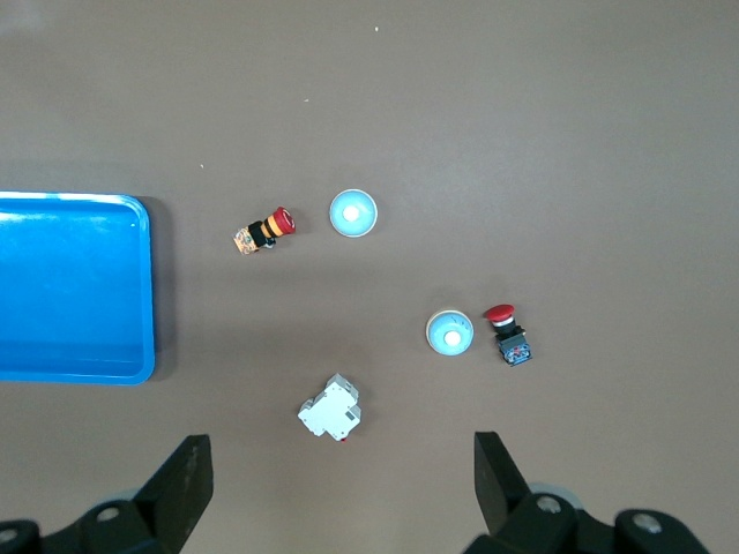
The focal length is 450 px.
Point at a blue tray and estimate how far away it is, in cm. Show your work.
Position in the image: (75, 251)
Endpoints: (77, 194), (77, 382)
Apparent size = 382 - 194 = 188 px
True size ≈ 25.8 cm
Depth = focal length * true size / apparent size = 450 * 25.8 / 188 = 61.8 cm
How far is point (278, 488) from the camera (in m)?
0.665
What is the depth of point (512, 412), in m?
0.638
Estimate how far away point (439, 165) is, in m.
0.595
